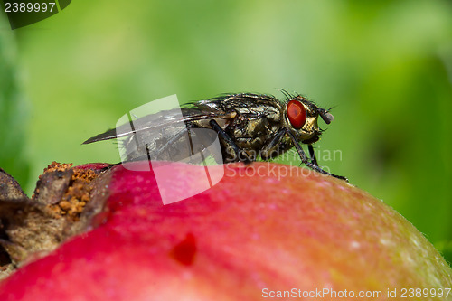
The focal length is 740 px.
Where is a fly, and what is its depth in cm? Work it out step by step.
Location: (231, 127)
Endpoints: (83, 142), (333, 118)
Apparent size = √((333 - 83)² + (142 - 118)²) = 251 px
Physical size ≈ 1.2 cm
Depth = focal length × physical size / apparent size = 740 × 1.2 / 251 = 3.5 cm
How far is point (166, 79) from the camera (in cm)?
4.3
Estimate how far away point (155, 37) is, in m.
0.04
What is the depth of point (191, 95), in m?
0.04
